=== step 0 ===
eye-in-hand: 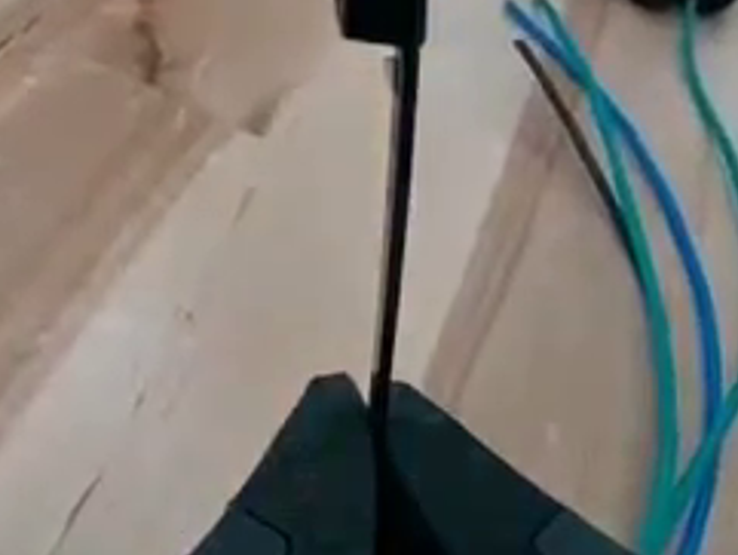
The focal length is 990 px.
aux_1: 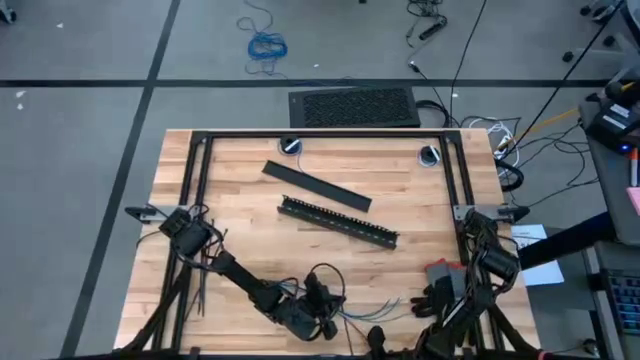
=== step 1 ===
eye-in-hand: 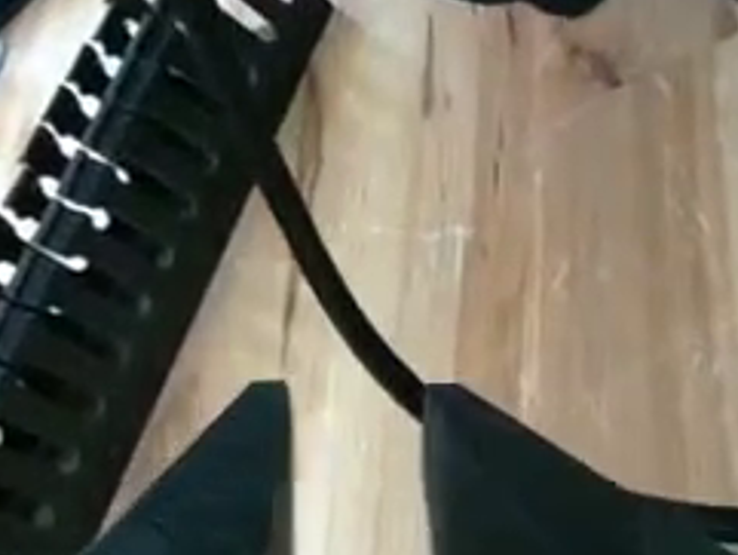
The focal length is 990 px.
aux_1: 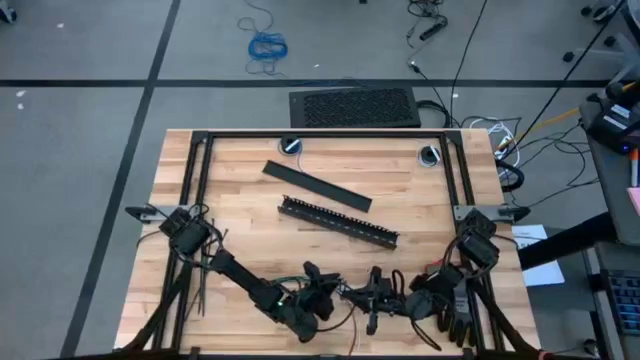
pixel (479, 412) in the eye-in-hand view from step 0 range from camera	16.0 cm
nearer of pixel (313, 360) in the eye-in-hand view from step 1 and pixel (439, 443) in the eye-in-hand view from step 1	pixel (439, 443) in the eye-in-hand view from step 1
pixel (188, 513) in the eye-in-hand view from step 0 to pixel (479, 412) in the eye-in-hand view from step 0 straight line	5.1 cm
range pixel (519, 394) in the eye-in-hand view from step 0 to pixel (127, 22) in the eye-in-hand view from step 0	10.7 cm
